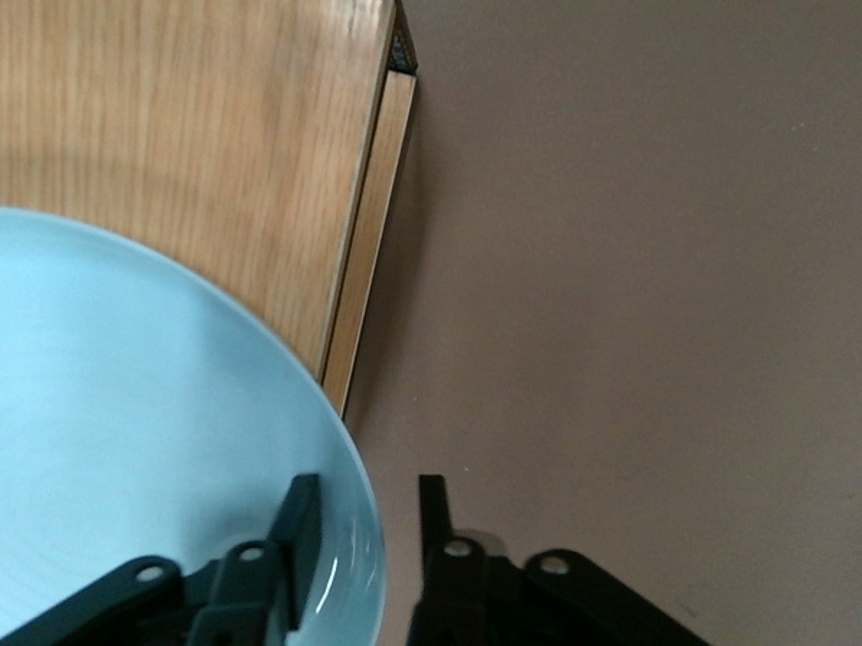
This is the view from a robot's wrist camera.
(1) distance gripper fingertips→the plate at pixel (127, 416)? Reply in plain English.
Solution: Something like 0.072m.
